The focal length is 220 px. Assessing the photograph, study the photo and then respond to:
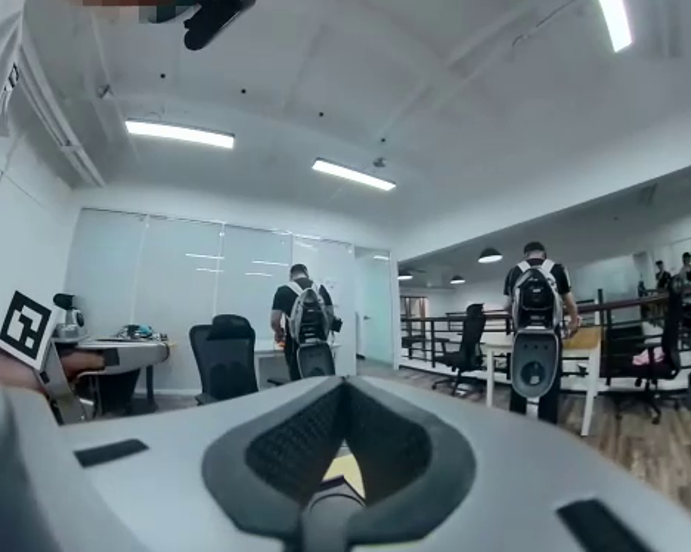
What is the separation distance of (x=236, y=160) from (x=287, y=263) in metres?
1.86

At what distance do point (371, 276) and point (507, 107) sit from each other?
344.1cm

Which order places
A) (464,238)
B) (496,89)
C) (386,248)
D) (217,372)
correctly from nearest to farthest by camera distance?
(217,372), (496,89), (464,238), (386,248)

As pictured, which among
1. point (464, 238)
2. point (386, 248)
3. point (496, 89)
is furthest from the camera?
point (386, 248)

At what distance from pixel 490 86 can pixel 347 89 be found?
174.4 centimetres

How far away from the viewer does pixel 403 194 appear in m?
4.16

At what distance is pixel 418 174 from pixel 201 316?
4026mm

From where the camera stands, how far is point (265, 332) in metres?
2.89

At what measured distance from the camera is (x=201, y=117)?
88.28 inches

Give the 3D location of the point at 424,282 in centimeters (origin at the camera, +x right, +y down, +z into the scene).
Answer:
(198.3, 17.5, 542.3)

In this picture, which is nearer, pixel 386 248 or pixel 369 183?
pixel 369 183

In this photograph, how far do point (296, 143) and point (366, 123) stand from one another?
1.06m

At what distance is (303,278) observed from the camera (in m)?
1.98

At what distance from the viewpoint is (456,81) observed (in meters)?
1.92

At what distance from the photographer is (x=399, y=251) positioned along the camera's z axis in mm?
4215

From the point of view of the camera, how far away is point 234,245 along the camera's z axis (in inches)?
114.05

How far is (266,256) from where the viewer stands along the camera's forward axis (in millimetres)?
3091

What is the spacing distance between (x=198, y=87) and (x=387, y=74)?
2216mm

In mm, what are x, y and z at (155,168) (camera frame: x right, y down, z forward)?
(-2773, -1540, 2460)

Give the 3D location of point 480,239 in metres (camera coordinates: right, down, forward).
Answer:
(1.939, -0.508, 2.891)

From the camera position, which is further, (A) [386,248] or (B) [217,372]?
(A) [386,248]

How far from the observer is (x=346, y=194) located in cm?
392.9

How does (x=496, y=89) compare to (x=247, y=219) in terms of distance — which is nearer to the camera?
(x=496, y=89)
